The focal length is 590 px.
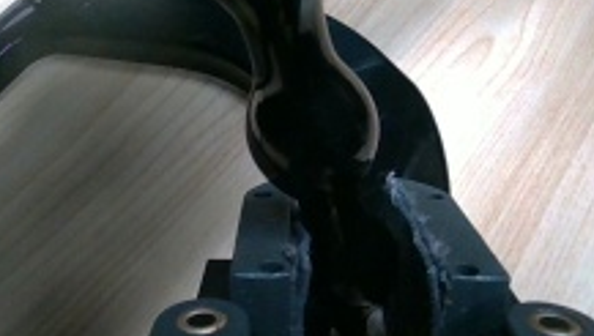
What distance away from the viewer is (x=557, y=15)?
20.5cm

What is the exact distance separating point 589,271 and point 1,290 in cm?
16.0

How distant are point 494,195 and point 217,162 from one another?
3.32 inches

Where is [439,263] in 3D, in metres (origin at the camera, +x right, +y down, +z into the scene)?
(0.019, 0.013, 0.078)

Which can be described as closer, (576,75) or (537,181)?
(537,181)

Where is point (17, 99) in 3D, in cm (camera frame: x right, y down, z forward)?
(-11.6, -2.8, 24.3)

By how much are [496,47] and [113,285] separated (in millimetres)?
143

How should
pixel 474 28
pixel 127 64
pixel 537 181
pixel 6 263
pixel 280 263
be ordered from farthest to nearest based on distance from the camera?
pixel 127 64 → pixel 474 28 → pixel 6 263 → pixel 537 181 → pixel 280 263

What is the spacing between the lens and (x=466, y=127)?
0.581ft

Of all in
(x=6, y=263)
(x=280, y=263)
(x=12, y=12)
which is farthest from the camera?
(x=12, y=12)

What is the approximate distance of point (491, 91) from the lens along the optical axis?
0.609 ft

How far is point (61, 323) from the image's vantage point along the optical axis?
0.521 ft

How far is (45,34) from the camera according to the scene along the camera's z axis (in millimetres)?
262

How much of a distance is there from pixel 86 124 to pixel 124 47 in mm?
43

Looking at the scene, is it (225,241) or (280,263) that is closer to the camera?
(280,263)

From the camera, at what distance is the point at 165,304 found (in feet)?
0.511

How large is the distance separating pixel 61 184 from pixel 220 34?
0.083 metres

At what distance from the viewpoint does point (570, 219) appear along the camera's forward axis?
148 millimetres

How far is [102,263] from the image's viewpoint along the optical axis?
17.1 cm

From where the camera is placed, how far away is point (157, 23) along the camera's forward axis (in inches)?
9.67

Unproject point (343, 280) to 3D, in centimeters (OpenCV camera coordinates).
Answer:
(0.7, 1.7, 9.2)

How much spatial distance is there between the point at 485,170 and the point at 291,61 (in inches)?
3.99

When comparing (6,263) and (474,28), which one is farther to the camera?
(474,28)
